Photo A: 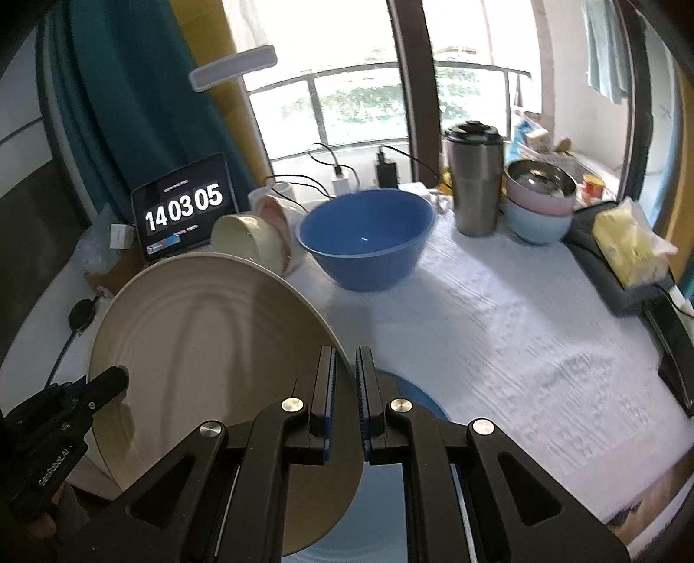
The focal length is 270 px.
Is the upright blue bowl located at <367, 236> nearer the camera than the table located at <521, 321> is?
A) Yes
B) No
B) No
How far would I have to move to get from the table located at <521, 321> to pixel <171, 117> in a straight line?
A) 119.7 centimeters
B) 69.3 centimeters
B) 69.3 centimeters
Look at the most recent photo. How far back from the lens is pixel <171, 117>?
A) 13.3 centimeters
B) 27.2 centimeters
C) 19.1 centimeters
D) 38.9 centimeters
D) 38.9 centimeters
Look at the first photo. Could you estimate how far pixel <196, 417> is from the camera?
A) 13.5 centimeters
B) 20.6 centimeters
A) 13.5 centimeters
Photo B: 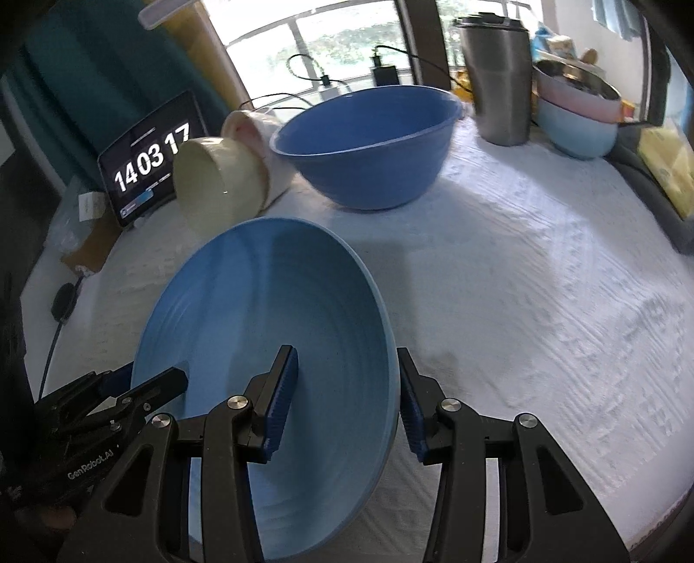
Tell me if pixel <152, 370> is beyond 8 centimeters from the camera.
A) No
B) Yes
B) Yes
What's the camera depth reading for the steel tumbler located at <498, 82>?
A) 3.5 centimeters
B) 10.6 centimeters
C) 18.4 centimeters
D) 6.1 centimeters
C) 18.4 centimeters
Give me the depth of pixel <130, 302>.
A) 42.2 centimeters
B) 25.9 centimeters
B) 25.9 centimeters
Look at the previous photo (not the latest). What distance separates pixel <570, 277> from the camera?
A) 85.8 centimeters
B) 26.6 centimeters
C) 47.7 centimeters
B) 26.6 centimeters
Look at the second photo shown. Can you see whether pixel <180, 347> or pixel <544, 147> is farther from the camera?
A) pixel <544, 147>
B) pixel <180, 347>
A) pixel <544, 147>
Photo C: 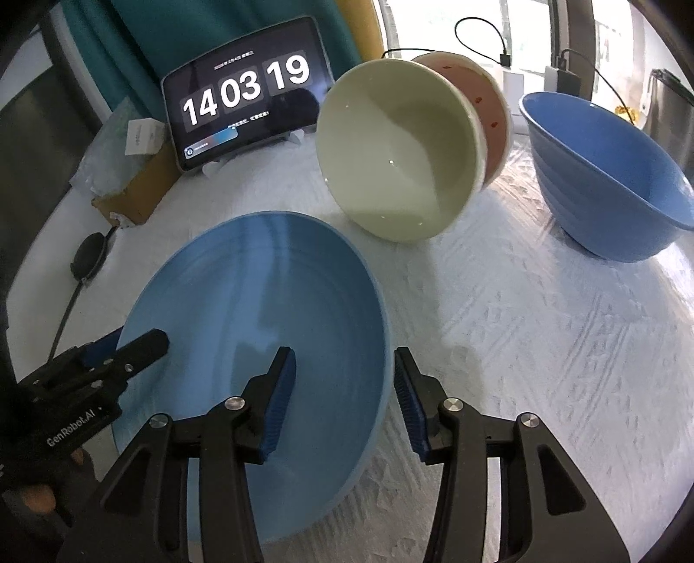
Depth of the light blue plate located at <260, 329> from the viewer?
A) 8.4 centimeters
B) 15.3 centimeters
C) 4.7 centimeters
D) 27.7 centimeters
B) 15.3 centimeters
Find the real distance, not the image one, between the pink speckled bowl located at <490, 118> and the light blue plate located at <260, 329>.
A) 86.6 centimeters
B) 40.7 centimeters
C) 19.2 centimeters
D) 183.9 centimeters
C) 19.2 centimeters
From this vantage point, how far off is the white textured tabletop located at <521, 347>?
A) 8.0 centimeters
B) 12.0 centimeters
B) 12.0 centimeters
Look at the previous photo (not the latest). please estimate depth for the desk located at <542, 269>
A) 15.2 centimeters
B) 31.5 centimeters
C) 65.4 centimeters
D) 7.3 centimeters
A) 15.2 centimeters
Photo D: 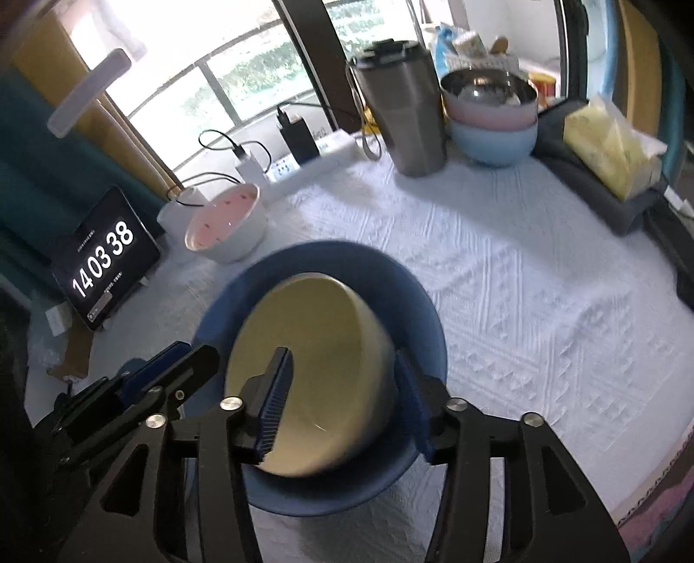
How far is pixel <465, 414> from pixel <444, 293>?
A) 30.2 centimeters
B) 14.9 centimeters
B) 14.9 centimeters
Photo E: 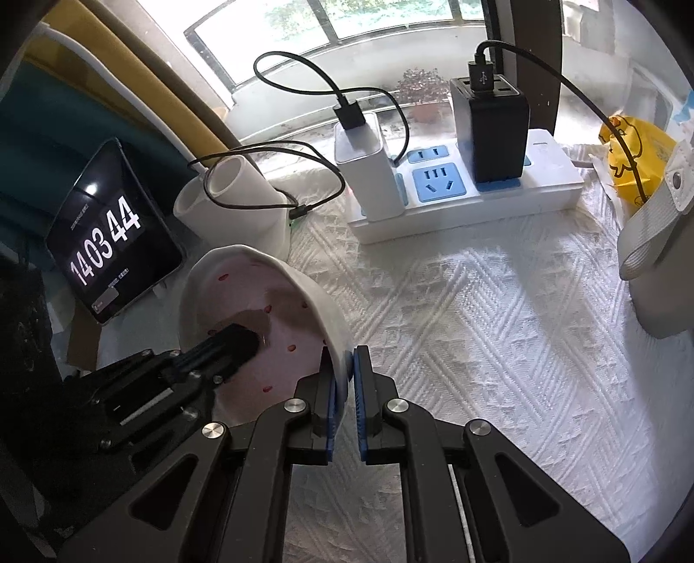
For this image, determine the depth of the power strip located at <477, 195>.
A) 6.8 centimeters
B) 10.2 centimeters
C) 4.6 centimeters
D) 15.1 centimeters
D) 15.1 centimeters
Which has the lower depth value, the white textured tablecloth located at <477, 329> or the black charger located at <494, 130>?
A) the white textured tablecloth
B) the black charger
B) the black charger
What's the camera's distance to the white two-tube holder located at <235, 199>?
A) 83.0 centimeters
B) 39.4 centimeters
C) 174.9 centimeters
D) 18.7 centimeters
D) 18.7 centimeters
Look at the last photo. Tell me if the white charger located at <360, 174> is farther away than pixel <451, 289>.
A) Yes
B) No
B) No
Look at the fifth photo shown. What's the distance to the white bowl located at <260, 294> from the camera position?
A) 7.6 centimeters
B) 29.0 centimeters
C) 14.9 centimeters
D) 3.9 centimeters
C) 14.9 centimeters
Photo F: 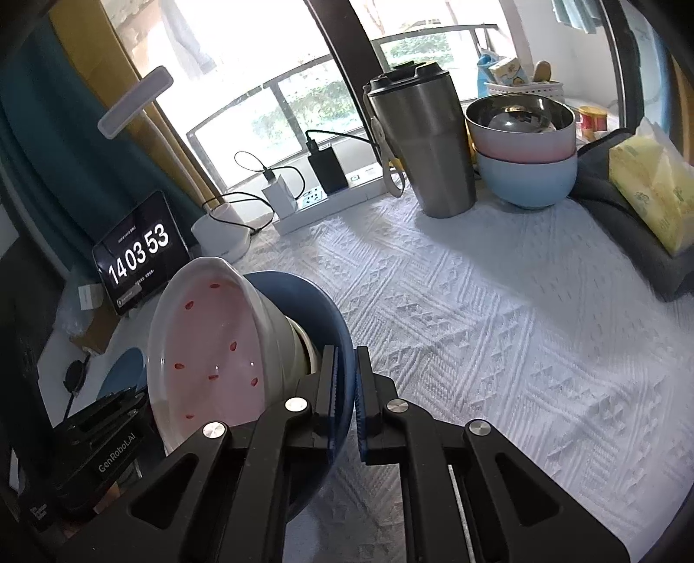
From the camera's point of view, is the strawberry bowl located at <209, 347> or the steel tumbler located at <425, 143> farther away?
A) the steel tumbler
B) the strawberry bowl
A) the steel tumbler
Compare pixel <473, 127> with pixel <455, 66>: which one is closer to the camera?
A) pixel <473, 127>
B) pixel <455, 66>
A) pixel <473, 127>
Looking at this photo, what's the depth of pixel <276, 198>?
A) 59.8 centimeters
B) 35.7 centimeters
B) 35.7 centimeters
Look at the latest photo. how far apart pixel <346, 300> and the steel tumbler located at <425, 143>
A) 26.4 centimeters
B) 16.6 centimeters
B) 16.6 centimeters
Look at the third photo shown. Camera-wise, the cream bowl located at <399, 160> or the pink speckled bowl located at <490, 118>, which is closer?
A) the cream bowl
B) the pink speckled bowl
B) the pink speckled bowl
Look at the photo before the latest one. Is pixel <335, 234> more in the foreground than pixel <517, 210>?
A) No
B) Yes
A) No
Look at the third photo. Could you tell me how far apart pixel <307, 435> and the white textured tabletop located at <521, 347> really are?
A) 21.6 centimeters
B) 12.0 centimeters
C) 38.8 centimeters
B) 12.0 centimeters
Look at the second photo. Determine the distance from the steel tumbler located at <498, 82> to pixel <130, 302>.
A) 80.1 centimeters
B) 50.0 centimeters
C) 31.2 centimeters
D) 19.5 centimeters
B) 50.0 centimeters
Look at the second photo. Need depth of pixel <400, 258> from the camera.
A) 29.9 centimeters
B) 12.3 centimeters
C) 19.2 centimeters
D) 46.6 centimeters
C) 19.2 centimeters
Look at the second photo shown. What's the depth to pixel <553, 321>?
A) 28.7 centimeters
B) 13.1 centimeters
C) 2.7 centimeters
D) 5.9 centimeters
B) 13.1 centimeters
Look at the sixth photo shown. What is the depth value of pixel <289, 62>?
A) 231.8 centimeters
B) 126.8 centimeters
B) 126.8 centimeters
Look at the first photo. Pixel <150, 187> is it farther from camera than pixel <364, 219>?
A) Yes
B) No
A) Yes
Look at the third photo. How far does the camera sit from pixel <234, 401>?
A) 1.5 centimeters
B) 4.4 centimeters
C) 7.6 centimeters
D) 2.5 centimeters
C) 7.6 centimeters
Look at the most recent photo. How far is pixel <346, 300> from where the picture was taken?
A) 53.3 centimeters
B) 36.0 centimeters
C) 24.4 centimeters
C) 24.4 centimeters
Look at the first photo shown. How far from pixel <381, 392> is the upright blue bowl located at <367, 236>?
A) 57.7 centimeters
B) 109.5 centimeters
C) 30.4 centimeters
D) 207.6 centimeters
C) 30.4 centimeters
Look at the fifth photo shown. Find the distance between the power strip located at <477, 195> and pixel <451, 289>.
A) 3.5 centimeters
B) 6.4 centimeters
B) 6.4 centimeters
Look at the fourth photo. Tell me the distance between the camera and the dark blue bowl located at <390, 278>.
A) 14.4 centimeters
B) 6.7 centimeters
A) 14.4 centimeters
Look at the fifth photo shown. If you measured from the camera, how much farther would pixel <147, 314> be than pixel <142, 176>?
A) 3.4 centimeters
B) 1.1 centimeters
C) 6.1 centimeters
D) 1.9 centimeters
C) 6.1 centimeters
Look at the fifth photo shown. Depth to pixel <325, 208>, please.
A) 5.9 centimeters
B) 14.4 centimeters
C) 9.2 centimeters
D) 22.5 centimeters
D) 22.5 centimeters
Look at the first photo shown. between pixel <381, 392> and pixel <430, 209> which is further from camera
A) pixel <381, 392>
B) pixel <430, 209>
B) pixel <430, 209>
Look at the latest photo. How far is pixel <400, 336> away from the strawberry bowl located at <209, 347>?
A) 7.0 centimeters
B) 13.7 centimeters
B) 13.7 centimeters
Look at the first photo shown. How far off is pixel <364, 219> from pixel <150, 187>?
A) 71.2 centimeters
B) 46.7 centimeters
B) 46.7 centimeters
